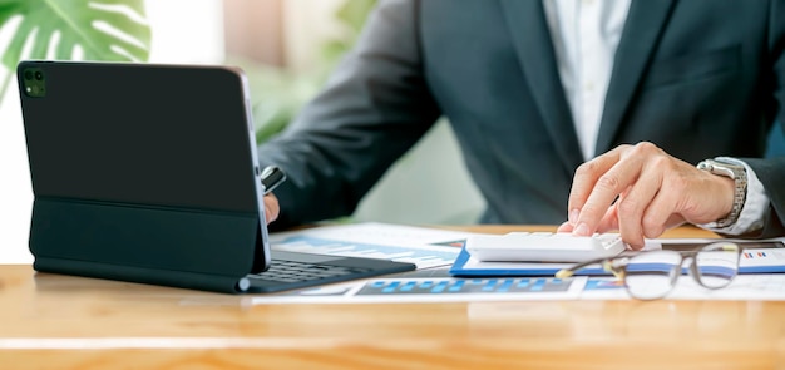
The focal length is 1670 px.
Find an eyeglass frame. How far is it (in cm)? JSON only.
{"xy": [685, 256], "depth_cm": 157.3}
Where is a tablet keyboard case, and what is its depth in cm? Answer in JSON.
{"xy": [143, 174], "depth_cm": 164.6}
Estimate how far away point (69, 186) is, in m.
1.71
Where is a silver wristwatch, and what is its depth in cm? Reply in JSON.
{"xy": [737, 187], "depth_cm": 188.6}
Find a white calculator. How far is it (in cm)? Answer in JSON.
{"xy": [543, 247], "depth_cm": 164.2}
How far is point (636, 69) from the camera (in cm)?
236.6
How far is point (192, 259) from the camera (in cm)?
161.8
